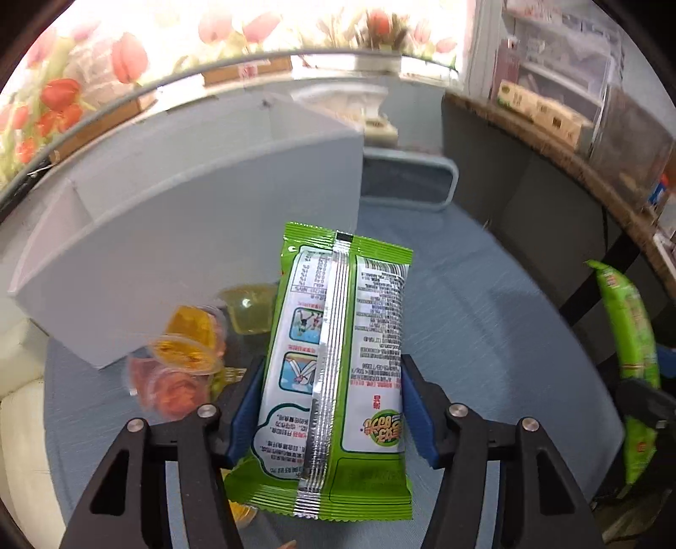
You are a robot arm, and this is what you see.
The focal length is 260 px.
The range from the camera to the point at (255, 282) is twenty-one centimetres.
The range from the camera to the point at (202, 124) is twenty-four centimetres.
The range from the camera to the point at (392, 448) is nine centimetres.
The range from the camera to the point at (254, 349) is nineteen centimetres.
The range from the camera to the point at (435, 214) is twenty-nine centimetres.
The range from the camera to the point at (232, 112) is twenty-five centimetres.
